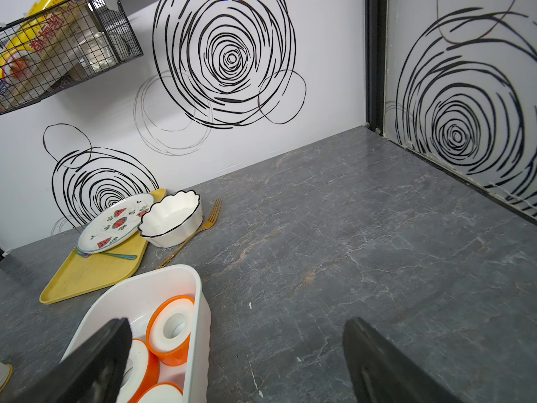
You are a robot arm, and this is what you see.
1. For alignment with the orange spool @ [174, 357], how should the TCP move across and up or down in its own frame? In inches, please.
2.8 inches left / 6.9 inches down
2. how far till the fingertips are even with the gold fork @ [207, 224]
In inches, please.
13.1 inches
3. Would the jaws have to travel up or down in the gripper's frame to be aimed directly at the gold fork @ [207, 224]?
down
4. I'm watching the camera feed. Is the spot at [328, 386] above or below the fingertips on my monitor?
below
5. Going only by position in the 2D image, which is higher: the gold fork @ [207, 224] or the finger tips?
the gold fork @ [207, 224]
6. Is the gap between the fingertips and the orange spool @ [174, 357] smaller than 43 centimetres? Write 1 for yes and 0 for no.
1
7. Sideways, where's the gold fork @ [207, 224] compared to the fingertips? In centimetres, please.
6.2 centimetres left
